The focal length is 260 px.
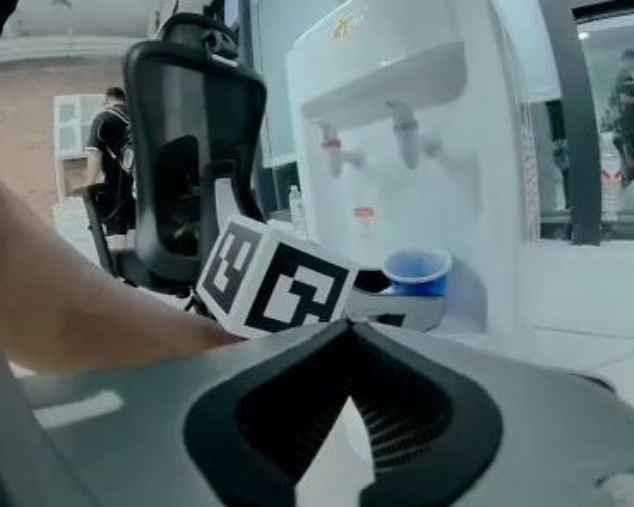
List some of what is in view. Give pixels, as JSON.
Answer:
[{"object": "cup", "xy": [418, 269]}]

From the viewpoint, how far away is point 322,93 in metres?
0.288

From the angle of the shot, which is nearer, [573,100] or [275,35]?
[573,100]

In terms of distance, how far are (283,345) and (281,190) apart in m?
1.562

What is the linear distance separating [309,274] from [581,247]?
768 mm

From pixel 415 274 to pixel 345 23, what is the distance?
11.95 inches

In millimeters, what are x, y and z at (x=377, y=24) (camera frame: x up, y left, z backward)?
(239, -59, -202)

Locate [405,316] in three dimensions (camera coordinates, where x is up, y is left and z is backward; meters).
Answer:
(-0.059, -0.078, -0.228)

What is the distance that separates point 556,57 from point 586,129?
20.2 cm

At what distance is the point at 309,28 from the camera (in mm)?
1003

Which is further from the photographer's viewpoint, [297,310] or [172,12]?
[172,12]

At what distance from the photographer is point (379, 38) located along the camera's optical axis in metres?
0.208

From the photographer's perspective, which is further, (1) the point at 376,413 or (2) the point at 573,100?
(2) the point at 573,100

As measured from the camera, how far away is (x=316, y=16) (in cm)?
94.3

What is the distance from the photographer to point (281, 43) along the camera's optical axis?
3.863 feet

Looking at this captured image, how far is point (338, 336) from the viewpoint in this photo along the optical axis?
0.101 metres

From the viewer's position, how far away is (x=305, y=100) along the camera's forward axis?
0.313 meters

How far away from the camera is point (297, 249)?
149 mm
